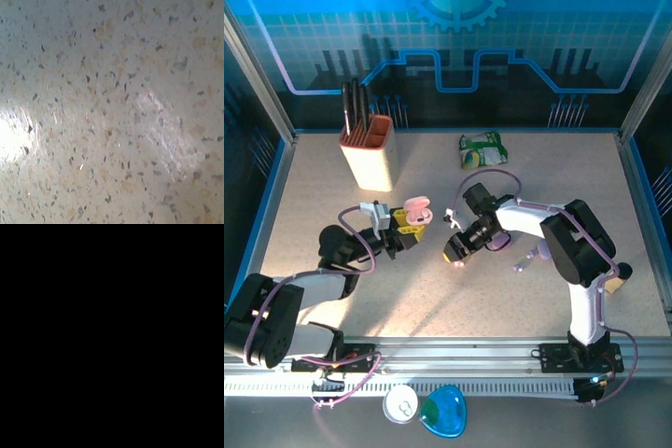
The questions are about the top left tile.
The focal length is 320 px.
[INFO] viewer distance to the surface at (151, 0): 104 mm
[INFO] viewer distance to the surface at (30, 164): 156 mm
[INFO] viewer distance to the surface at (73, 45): 131 mm
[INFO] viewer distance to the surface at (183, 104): 98 mm
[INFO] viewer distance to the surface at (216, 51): 90 mm
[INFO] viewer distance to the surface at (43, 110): 147 mm
